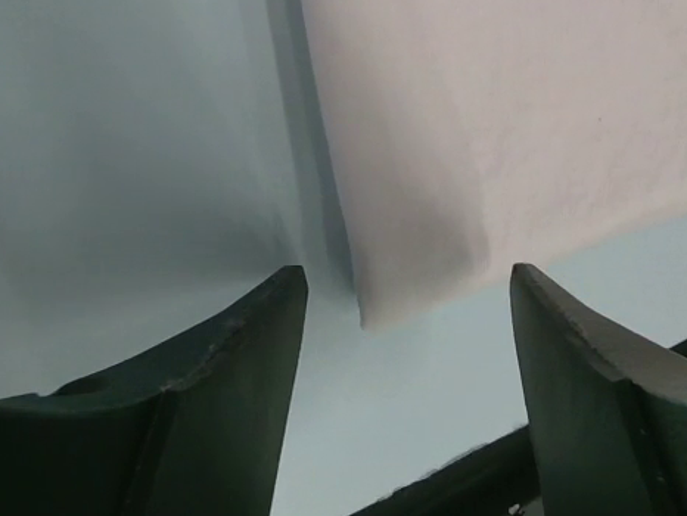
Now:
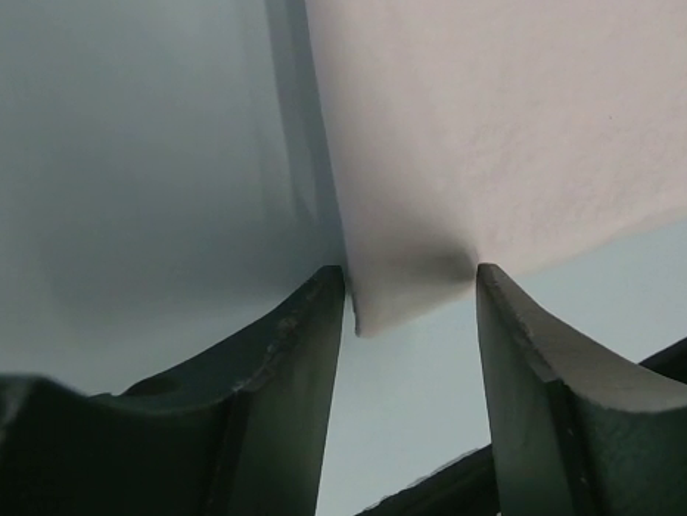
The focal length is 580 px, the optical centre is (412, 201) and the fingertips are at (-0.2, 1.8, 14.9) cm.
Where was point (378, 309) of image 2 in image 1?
[383, 304]
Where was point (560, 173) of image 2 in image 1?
[557, 175]
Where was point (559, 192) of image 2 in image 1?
[556, 193]
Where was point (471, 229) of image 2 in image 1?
[468, 225]
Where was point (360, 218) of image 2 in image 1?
[363, 214]
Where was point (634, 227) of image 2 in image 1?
[633, 226]
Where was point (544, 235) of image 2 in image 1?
[540, 231]
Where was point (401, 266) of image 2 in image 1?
[407, 261]
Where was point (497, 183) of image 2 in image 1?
[496, 185]
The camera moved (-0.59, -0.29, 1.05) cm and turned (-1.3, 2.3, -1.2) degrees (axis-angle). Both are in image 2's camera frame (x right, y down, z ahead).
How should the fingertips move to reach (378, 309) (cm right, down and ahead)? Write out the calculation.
In image 1: (383, 304)
Lens distortion: small
Corrected for the turn = (383, 304) rotated by (1.3, -2.3, 1.2) degrees = (358, 290)
Disparity in x = 358 - 378 = -20 px
Pixels from centre = 358 - 412 = -54 px
Depth = (focal length · move right - pixels from centre · move ahead) / disparity = (580 · (-0.59) - (-54) · 1.05) / (-20) = (-342.2 - (-56.7)) / (-20) = -285.5 / (-20) = 14.3 cm
Right of the camera = (x - centre x) · depth / focal length = (378 - 412) · 14.3 / 580 = -0.8 cm
Down from the camera = (y - centre y) · depth / focal length = (309 - 201) · 14.3 / 580 = 2.7 cm
Offset = (right, down, depth) - fingertips = (-0.8, 2.7, 14.3) - (-0.2, 1.8, 14.9) = (-0.6, 0.9, -0.6) cm
If I closed now, would that point be between the fingertips? yes
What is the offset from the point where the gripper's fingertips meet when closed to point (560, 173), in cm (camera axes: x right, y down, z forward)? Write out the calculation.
In image 1: (557, 175)
Lens distortion: small
Corrected for the turn = (557, 175) rotated by (1.3, -2.3, 1.2) degrees = (533, 165)
Disparity in x = 533 - 560 = -27 px
Pixels from centre = 533 - 412 = 121 px
Depth = (focal length · move right - pixels from centre · move ahead) / disparity = (580 · (-0.59) - 121 · 1.05) / (-27) = (-342.2 - 127.05) / (-27) = -469.25 / (-27) = 17.4 cm
Right of the camera = (x - centre x) · depth / focal length = (560 - 412) · 17.4 / 580 = 4.4 cm
Down from the camera = (y - centre y) · depth / focal length = (173 - 201) · 17.4 / 580 = -0.8 cm
Offset = (right, down, depth) - fingertips = (4.4, -0.8, 17.4) - (-0.2, 1.8, 14.9) = (4.6, -2.6, 2.5) cm
If I closed now, would that point be between the fingertips? no
